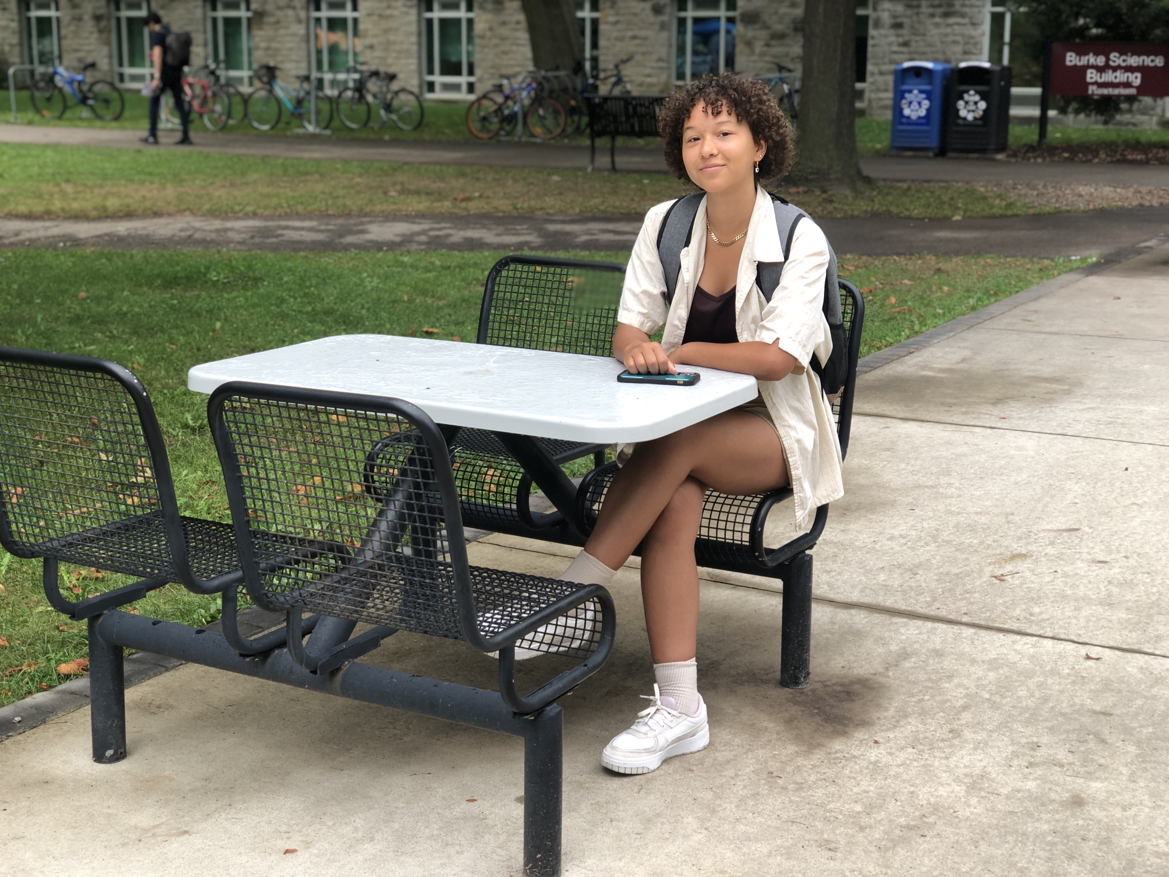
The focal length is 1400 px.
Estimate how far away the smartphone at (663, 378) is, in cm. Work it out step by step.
Edges: (617, 375), (699, 379)
Actual size parallel to the image plane ~ 18.4 cm
Size in the image = sqrt((699 - 617)**2 + (379 - 375)**2) = 82 px
Depth = focal length * actual size / size in the image = 1400 * 18.4 / 82 = 314.1 cm
